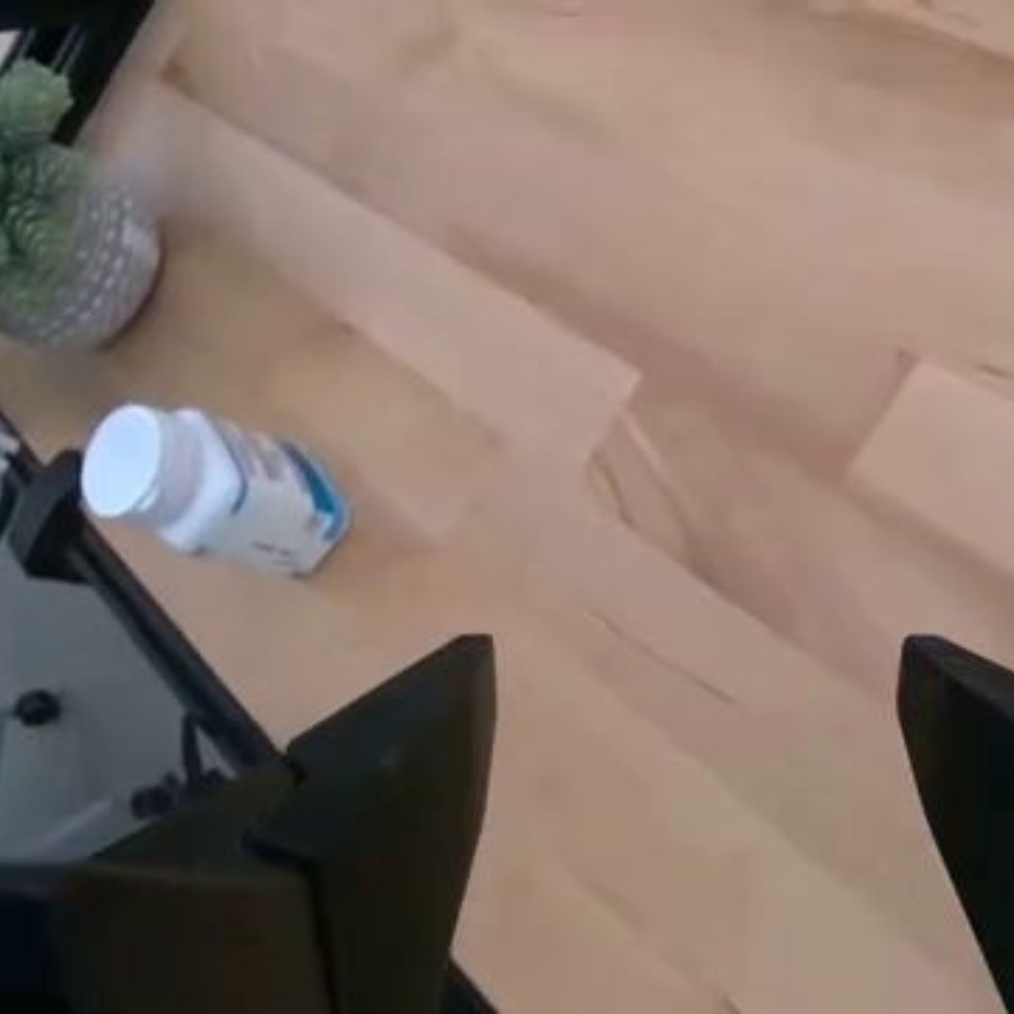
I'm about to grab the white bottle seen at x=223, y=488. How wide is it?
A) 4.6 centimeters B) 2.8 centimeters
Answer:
A
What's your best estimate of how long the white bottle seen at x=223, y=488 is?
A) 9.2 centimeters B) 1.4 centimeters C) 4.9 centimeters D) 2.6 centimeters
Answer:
A
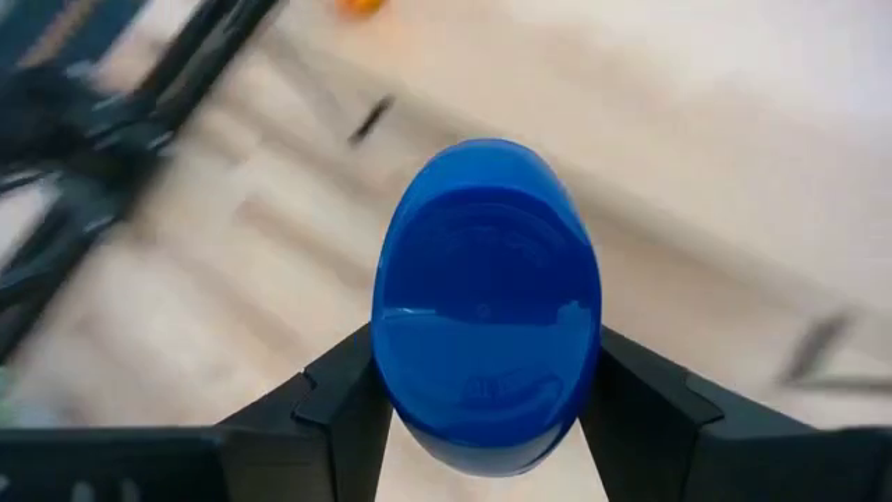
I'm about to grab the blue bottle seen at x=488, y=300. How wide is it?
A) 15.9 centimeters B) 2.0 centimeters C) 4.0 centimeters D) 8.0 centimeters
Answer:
C
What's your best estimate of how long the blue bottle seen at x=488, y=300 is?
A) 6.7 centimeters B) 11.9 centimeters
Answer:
A
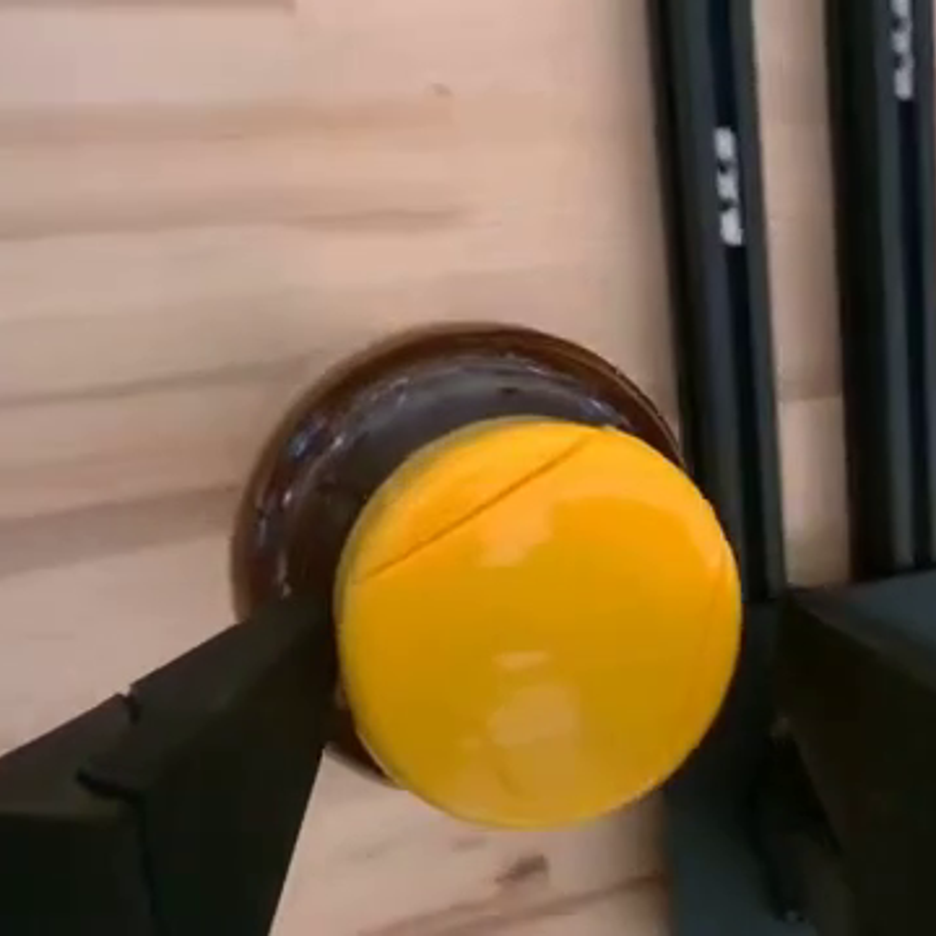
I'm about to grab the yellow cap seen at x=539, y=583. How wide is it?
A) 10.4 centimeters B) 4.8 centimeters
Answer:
B
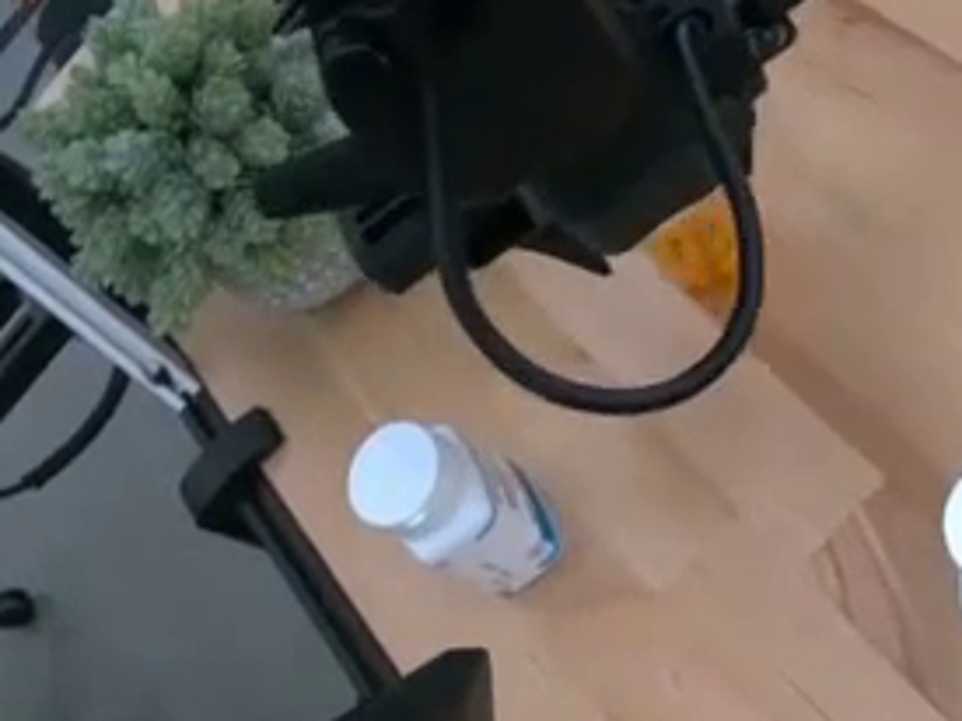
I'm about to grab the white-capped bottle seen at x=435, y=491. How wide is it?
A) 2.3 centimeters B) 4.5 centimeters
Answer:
B
